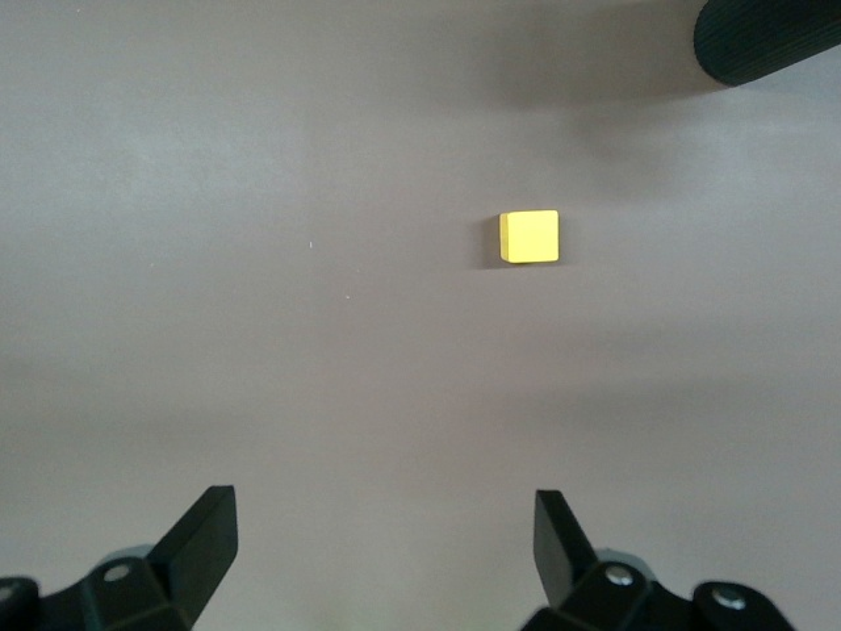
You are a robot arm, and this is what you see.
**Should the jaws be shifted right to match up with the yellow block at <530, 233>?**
Yep

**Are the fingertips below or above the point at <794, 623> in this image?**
Above

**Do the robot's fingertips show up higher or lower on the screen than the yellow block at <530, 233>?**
Lower

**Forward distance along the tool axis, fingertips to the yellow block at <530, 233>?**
Approximately 347 mm

